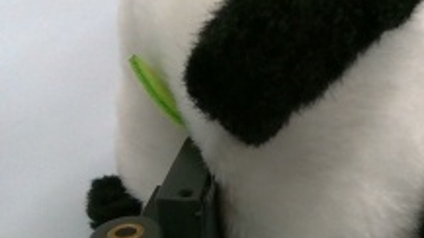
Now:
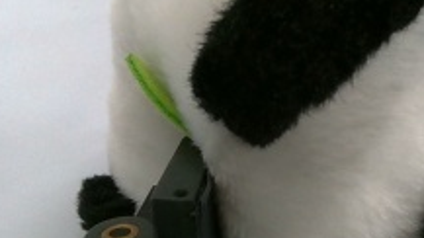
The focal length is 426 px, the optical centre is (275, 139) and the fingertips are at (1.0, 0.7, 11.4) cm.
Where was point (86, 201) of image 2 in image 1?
[95, 201]
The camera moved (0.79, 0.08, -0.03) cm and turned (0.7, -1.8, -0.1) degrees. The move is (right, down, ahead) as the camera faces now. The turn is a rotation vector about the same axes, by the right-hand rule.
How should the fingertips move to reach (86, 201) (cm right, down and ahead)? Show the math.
In image 1: (95, 201)
Lens distortion: small
Without the rotation = (95, 201) rotated by (-0.7, 1.8, 0.1) degrees = (110, 205)
Disparity in x = 110 − 86 = 24 px
Pixels from centre = 110 − 275 = -165 px
Depth = (focal length × move right − pixels from centre × move ahead) / disparity = (426 × 0.79 − (-165) × (-0.03)) / 24 = (336.54 − 4.95) / 24 = 331.59 / 24 = 13.8 cm
Right of the camera = (x − centre x) × depth / focal length = (86 − 275) × 13.8 / 426 = -6.1 cm
Down from the camera = (y − centre y) × depth / focal length = (201 − 139) × 13.8 / 426 = 2.0 cm
Offset = (right, down, depth) − fingertips = (-6.1, 2.0, 13.8) − (1.0, 0.7, 11.4) = (-7.1, 1.3, 2.4) cm
Would the fingertips close on that exact spot? no
